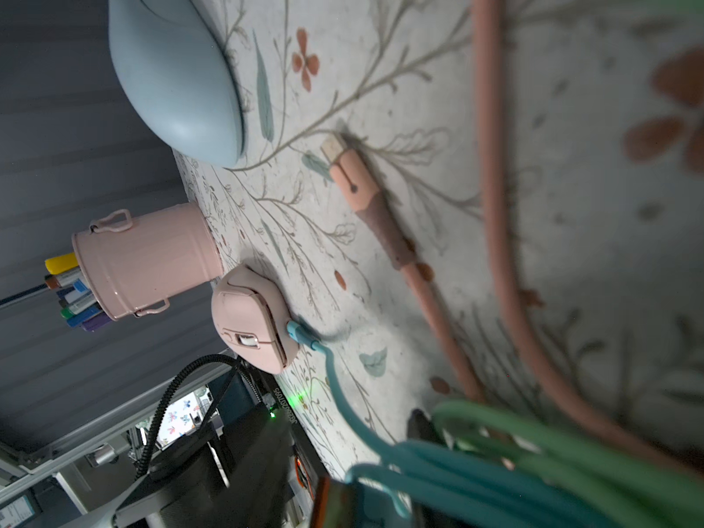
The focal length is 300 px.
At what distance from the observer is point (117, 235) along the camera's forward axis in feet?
0.96

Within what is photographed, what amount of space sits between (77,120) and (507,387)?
0.47 meters

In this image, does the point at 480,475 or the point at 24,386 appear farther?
the point at 24,386

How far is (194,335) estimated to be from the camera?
59.6 centimetres

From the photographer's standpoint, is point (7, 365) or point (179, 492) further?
point (7, 365)

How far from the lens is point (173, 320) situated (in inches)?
21.57

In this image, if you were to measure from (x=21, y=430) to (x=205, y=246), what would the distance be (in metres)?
0.48

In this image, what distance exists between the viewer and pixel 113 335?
0.49 metres

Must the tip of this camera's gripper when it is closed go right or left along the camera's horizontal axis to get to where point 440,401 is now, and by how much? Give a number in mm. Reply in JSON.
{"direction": "right", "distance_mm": 26}

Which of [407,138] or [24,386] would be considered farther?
[24,386]

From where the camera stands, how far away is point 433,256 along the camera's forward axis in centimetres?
7.0

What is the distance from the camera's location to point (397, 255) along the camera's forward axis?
7.7 cm

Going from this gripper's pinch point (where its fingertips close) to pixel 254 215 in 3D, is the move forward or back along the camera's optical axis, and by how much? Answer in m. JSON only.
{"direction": "forward", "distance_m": 0.082}

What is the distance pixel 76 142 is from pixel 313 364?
0.38 meters

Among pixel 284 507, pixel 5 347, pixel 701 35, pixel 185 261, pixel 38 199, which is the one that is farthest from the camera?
pixel 5 347

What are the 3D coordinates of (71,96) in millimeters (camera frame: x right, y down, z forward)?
(-305, -170, 318)

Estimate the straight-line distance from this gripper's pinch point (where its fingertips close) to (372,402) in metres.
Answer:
0.04

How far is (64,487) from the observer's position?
2.087 feet

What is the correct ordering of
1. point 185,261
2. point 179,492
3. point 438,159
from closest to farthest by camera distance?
1. point 438,159
2. point 179,492
3. point 185,261

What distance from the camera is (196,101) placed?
128 mm

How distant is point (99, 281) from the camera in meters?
0.28

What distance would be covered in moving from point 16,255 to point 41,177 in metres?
0.10

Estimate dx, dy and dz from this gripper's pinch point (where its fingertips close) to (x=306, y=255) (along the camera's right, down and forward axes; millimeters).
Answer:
(-21, -53, 40)

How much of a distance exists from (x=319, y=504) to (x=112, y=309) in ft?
1.05

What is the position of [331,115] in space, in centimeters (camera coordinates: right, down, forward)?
(-0.6, -3.9, 8.2)

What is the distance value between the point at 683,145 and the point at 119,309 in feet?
1.27

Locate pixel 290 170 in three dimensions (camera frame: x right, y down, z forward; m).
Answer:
(-0.024, -0.035, 0.116)
